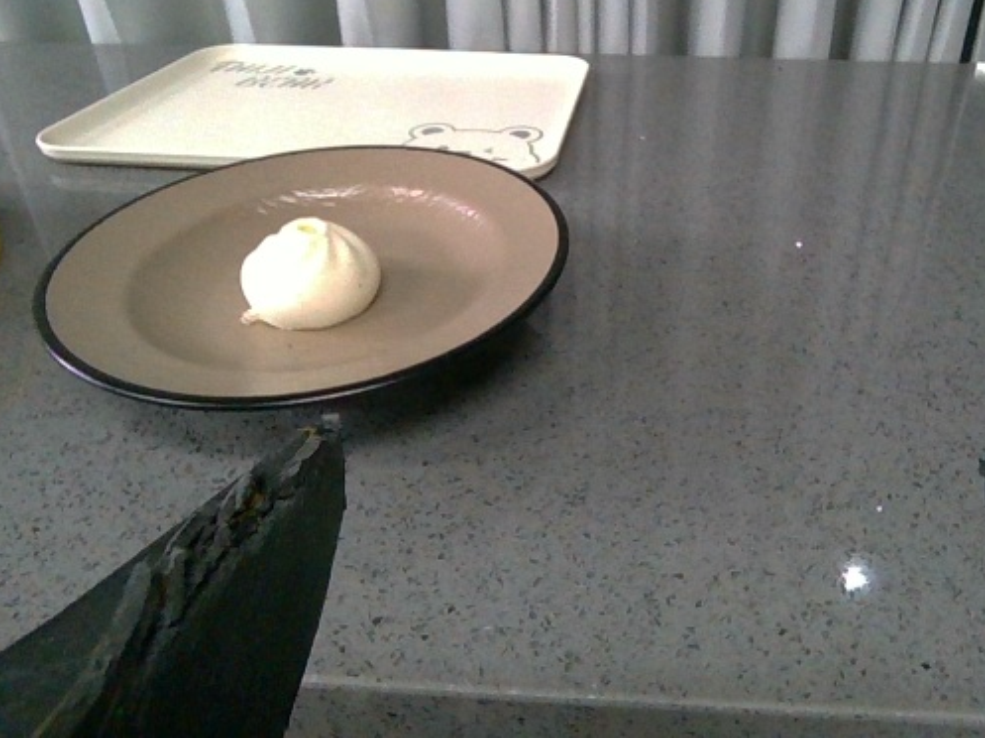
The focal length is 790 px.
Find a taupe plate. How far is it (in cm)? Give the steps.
Location: (139, 306)
Opposite edges: (37, 326), (565, 227)
Size in pixels = sqrt((565 - 37)**2 + (326 - 227)**2) = 537 px
True size ~ 21.8 cm
Depth = focal length * true size / size in pixels = 790 * 21.8 / 537 = 32.1 cm
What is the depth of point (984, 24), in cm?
78.2
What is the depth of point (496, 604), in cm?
24.8
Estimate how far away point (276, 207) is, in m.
0.422
